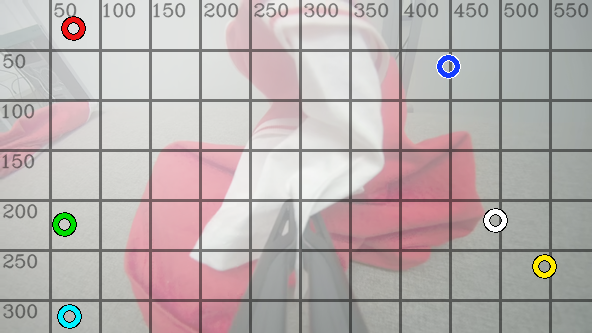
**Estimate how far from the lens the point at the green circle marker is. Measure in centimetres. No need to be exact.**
approximately 18 cm

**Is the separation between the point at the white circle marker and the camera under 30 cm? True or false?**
true

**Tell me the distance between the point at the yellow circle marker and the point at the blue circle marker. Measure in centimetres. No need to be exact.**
approximately 47 cm

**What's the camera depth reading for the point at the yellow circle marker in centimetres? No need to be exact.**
approximately 11 cm

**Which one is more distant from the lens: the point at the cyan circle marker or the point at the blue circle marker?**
the point at the blue circle marker

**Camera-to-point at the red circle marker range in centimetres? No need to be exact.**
approximately 61 cm

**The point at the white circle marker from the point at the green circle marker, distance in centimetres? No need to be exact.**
approximately 32 cm

